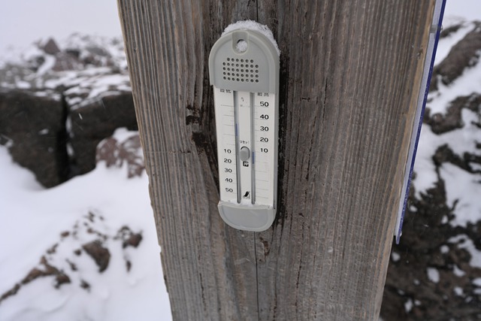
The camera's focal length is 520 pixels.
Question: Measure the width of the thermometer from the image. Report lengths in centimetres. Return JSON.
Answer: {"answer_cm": 7}

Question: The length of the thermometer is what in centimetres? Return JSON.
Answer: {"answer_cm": 22}

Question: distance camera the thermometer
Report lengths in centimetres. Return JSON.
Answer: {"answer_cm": 59}

